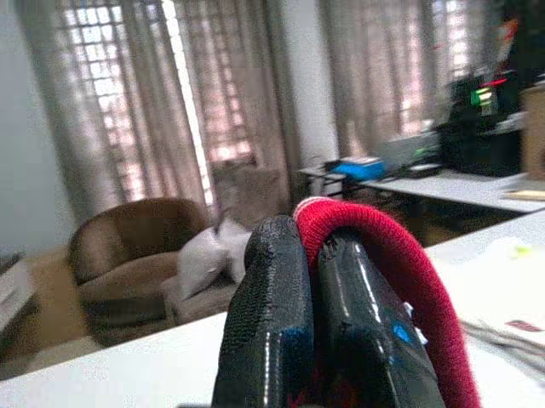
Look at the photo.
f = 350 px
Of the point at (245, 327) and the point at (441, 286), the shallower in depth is the point at (245, 327).
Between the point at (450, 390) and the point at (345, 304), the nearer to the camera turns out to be the point at (345, 304).
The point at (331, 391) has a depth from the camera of 6 centimeters.
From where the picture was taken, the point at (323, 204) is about 8 centimeters away.
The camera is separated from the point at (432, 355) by 8 centimeters.
